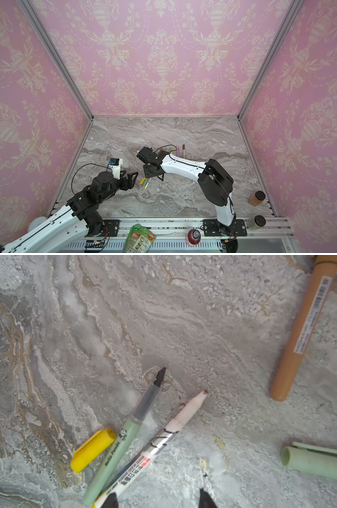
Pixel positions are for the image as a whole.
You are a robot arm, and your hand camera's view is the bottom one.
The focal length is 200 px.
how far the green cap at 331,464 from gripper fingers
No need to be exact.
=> 12 cm
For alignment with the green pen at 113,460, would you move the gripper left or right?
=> left
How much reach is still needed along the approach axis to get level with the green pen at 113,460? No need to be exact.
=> 5 cm
